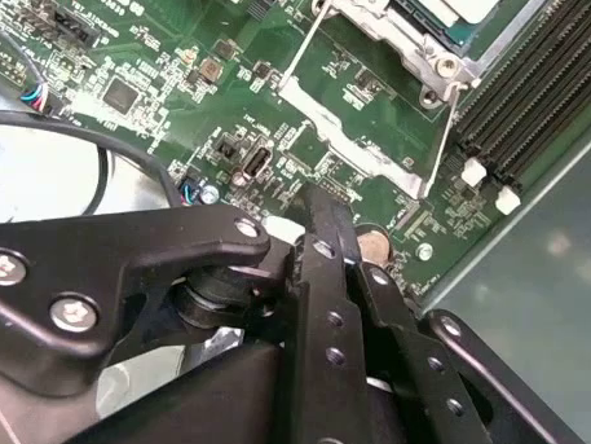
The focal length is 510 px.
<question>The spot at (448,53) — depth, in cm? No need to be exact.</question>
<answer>Around 20cm.</answer>
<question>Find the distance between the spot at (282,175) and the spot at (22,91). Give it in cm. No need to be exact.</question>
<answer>11cm or so.</answer>
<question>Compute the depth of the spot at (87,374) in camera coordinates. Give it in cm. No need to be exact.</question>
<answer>Approximately 7cm.</answer>
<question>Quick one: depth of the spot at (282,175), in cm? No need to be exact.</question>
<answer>The camera is 22cm from the spot at (282,175).</answer>
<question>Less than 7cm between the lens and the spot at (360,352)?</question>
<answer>No.</answer>
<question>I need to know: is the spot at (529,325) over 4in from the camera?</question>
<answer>Yes.</answer>
